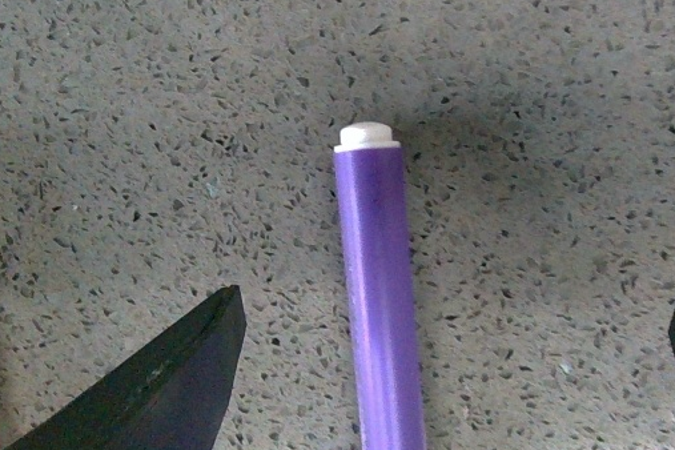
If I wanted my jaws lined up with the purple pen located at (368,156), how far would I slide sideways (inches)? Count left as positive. 0.6
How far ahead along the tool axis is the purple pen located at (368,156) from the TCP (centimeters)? 2.9
